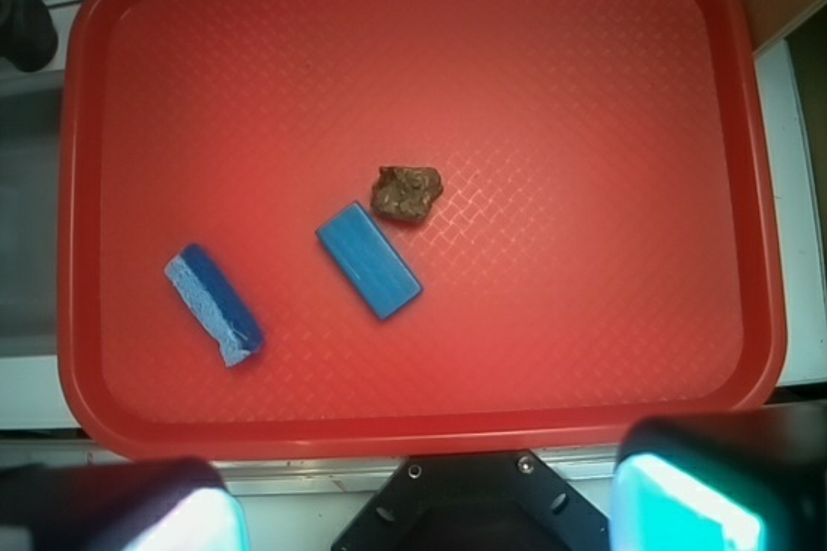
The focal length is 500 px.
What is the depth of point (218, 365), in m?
0.272
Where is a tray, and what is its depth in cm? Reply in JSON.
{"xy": [606, 107], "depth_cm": 28.5}
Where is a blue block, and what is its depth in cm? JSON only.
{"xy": [369, 261], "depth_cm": 26.4}
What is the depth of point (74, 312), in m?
0.265
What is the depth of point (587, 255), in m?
0.278
